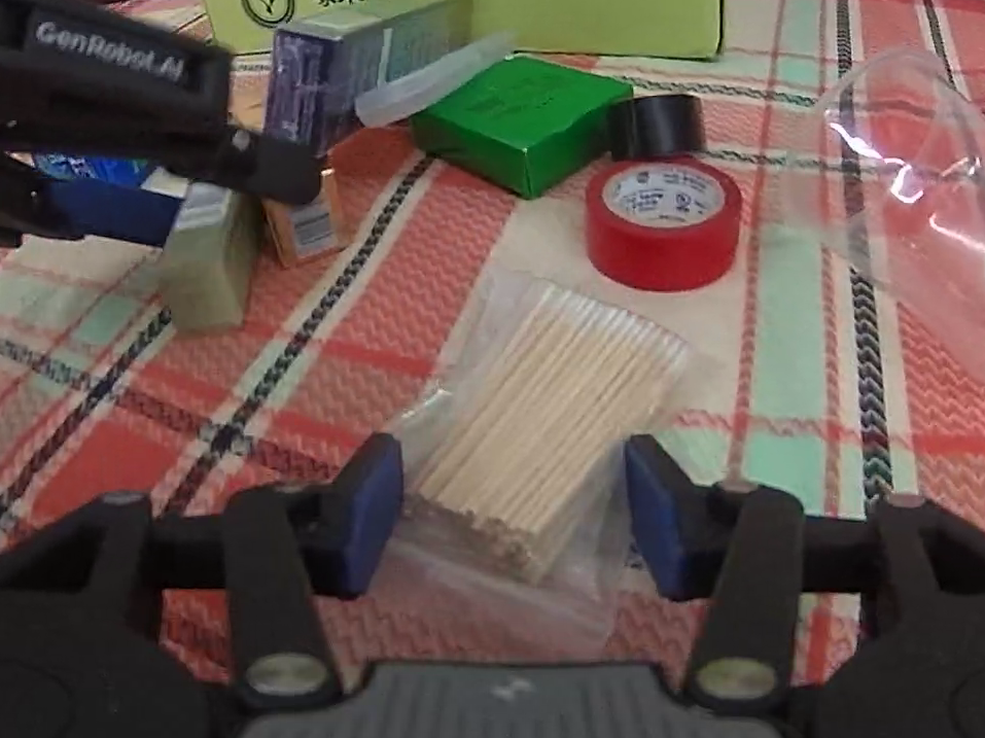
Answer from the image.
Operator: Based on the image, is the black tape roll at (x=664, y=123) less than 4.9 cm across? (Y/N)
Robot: Y
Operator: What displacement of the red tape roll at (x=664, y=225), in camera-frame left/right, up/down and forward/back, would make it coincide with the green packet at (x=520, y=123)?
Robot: 4.0 cm left, 3.8 cm up, 5.1 cm forward
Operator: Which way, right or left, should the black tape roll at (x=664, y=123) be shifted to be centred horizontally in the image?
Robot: left
